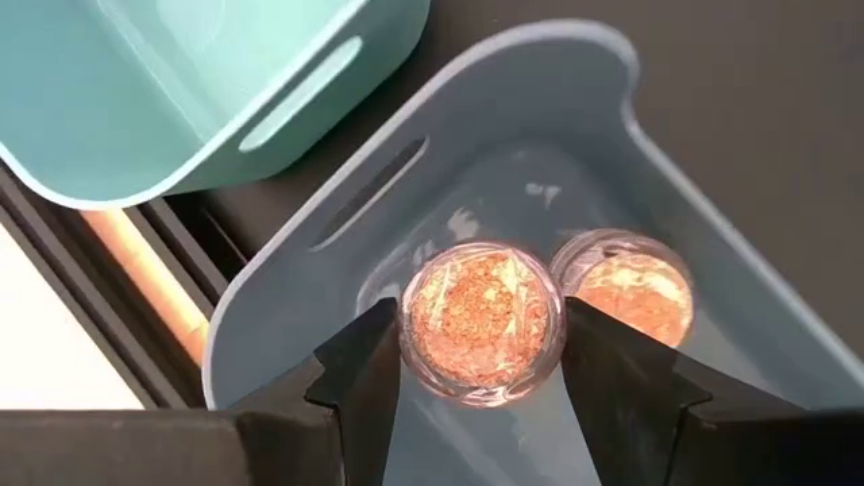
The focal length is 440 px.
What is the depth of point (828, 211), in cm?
16.5
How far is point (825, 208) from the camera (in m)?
0.17
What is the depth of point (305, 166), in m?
0.19
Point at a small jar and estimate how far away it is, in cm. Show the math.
Location: (481, 305)
Edges: (481, 242), (481, 407)
Apparent size = 407 - 242 = 165 px
Real size ≈ 3.6 cm
Depth = focal length × real size / apparent size = 440 × 3.6 / 165 = 9.6 cm
